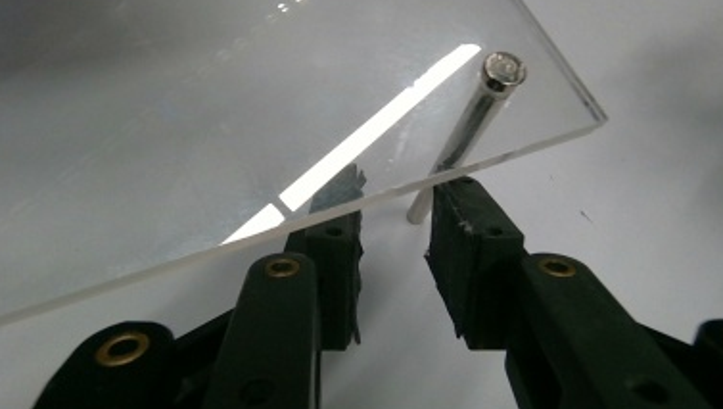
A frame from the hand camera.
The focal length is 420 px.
Depth order question: does the spot at pixel <340, 308> come after the spot at pixel <16, 83> going away from the camera?
No
Find the depth of the spot at pixel <71, 125>. (Unit: inches) Just the number.
4.8
Depth estimate for the spot at pixel <217, 300>, please. (Unit: inches) Just the number.
4.2
